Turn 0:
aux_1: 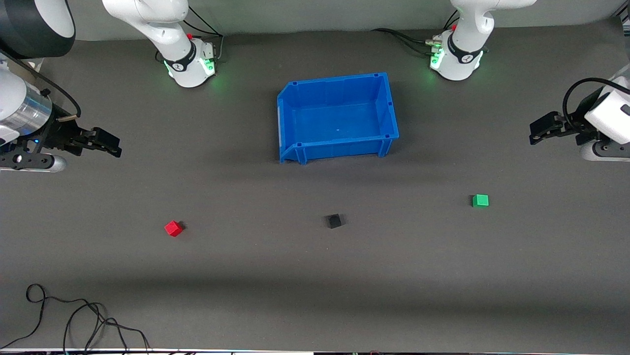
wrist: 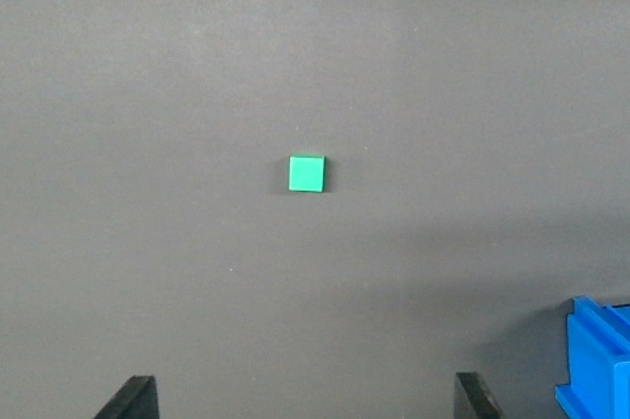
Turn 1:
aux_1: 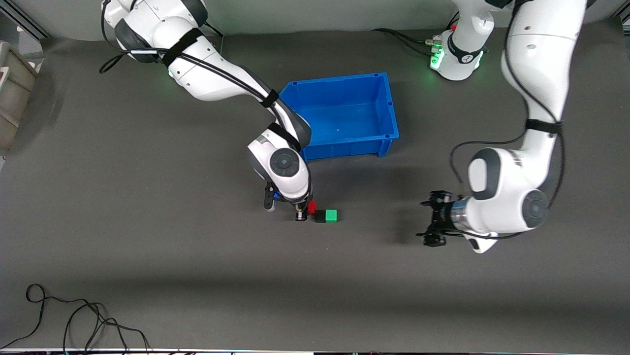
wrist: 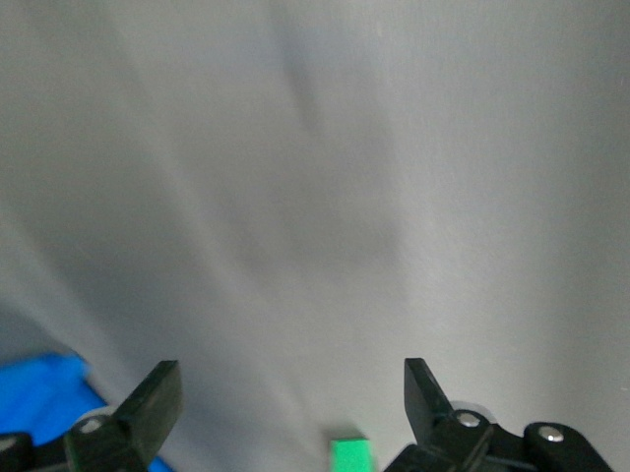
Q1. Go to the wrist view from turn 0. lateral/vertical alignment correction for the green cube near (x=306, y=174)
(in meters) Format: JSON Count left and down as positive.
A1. {"left_m": 0.026, "down_m": -0.074}

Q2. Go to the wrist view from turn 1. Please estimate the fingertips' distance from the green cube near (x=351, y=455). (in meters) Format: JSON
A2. {"answer_m": 0.252}

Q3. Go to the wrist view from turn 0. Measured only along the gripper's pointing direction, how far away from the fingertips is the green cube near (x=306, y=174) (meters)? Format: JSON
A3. {"answer_m": 0.382}

